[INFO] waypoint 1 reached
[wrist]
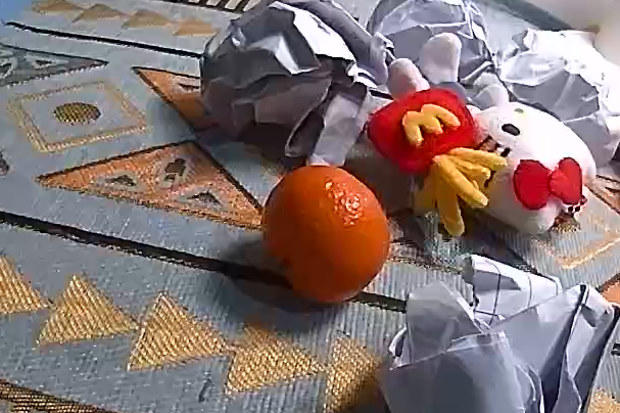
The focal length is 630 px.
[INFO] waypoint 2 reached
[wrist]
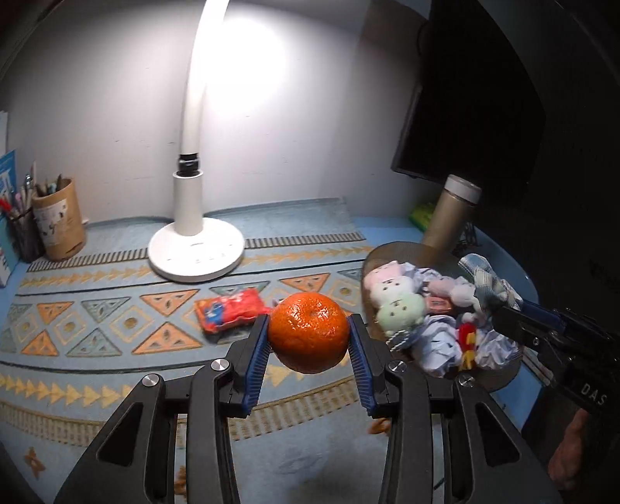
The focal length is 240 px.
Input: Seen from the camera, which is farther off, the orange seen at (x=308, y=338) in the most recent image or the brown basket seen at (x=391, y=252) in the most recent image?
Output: brown basket
